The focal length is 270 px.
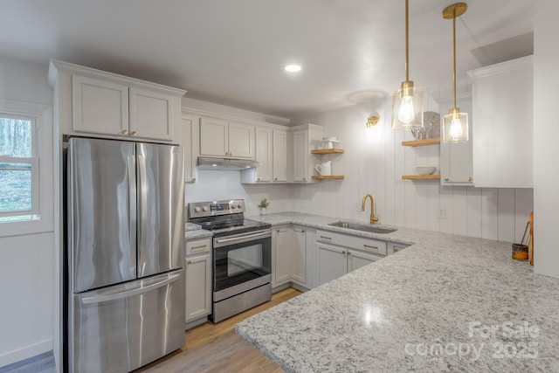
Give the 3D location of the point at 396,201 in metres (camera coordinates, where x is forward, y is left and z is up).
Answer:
(3.14, -1.35, -0.17)

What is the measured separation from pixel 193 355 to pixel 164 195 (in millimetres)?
1358

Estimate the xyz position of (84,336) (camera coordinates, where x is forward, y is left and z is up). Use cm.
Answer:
(188, 134, -103)

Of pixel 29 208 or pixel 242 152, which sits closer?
pixel 29 208

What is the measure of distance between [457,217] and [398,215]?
584 millimetres

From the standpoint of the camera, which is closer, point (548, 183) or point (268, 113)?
point (548, 183)

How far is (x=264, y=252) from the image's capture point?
318cm

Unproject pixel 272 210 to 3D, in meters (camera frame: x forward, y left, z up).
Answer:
(4.04, 0.11, -0.36)

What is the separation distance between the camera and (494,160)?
2018 millimetres

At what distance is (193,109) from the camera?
2902 millimetres

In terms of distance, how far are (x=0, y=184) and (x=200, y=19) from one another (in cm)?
209

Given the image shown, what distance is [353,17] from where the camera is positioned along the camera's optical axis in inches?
64.7

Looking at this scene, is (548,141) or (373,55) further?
(373,55)

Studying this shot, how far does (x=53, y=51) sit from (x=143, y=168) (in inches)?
42.0

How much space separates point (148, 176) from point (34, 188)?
1061mm

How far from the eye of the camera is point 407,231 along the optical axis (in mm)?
2859

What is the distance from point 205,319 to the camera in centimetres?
275

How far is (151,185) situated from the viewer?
2.15 metres

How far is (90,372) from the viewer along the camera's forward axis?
1.90 meters

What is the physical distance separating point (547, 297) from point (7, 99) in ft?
12.1

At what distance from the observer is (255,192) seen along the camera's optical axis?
3.83 meters

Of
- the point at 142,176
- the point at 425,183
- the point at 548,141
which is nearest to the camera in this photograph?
the point at 548,141

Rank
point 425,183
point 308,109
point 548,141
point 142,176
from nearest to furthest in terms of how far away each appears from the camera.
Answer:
point 548,141 < point 142,176 < point 425,183 < point 308,109
